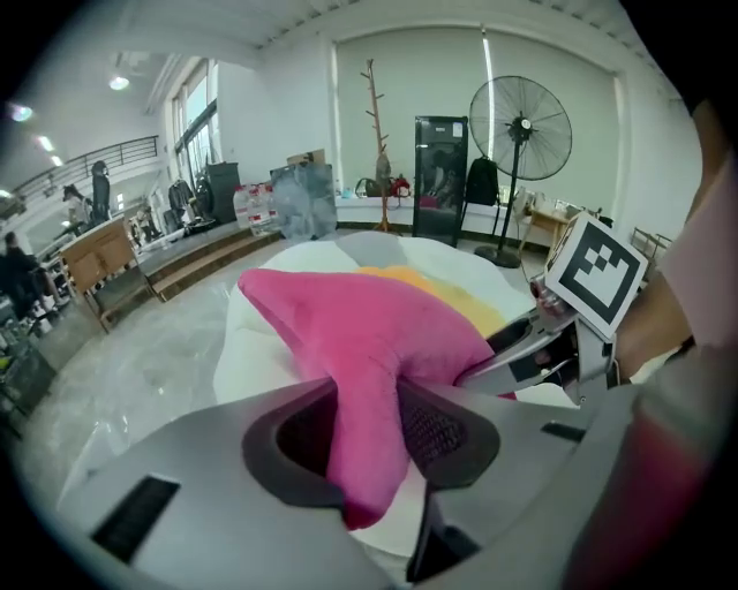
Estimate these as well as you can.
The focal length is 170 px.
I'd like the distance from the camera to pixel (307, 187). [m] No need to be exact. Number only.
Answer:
1.6
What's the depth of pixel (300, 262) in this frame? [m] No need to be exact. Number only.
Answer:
0.5
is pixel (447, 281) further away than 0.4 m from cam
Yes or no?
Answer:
yes
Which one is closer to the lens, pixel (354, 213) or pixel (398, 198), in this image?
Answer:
pixel (398, 198)
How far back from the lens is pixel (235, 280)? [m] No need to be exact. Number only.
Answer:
1.2
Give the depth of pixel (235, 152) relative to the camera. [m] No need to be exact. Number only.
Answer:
2.2
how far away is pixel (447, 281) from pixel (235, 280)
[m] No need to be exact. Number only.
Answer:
1.4
